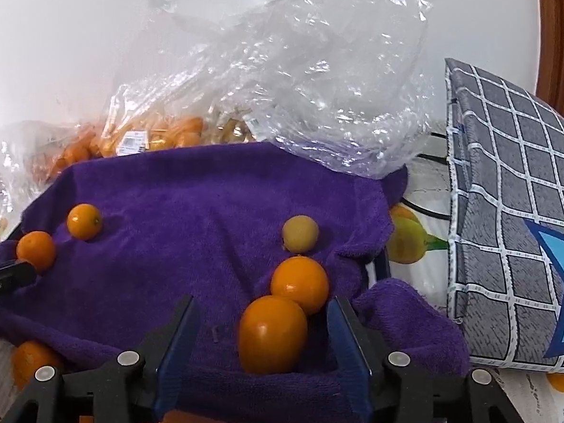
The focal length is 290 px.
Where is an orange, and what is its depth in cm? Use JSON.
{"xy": [272, 324], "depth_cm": 12.5}
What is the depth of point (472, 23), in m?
0.270
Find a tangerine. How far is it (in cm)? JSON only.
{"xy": [36, 247], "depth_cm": 20.1}
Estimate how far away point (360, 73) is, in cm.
22.5
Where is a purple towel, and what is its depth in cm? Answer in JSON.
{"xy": [192, 219], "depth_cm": 23.9}
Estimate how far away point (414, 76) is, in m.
0.195
